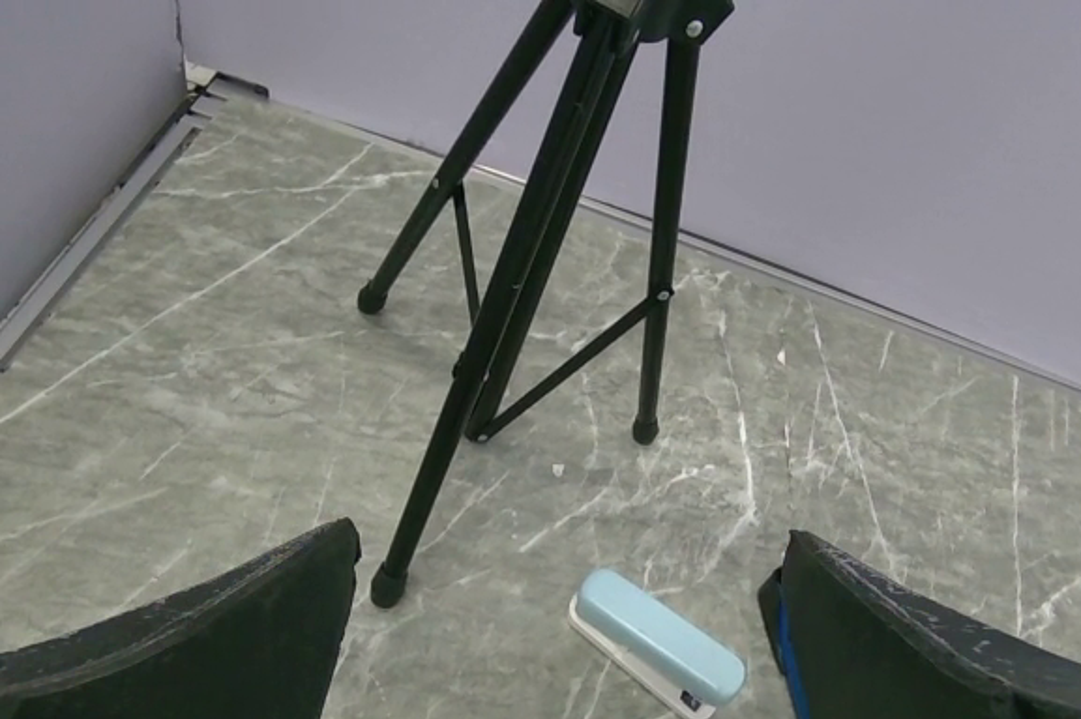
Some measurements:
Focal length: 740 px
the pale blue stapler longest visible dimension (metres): 0.102
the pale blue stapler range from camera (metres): 0.398
